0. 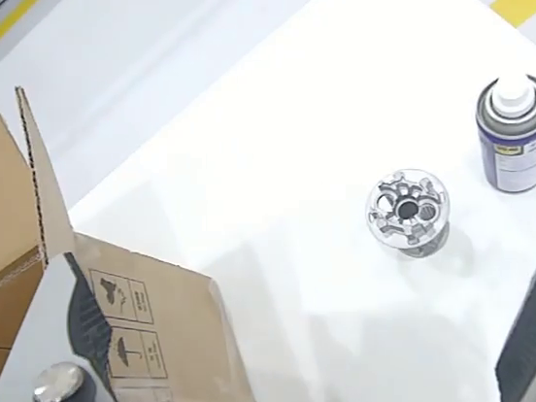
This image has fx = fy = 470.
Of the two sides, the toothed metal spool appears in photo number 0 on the right.
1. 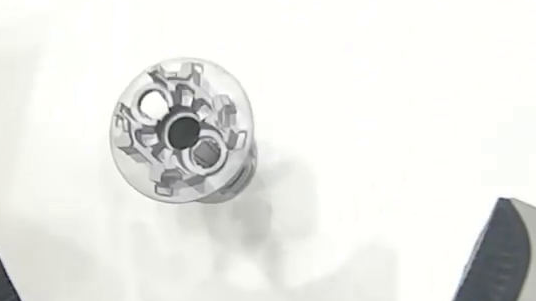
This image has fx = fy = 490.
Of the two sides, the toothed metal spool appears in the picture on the left.
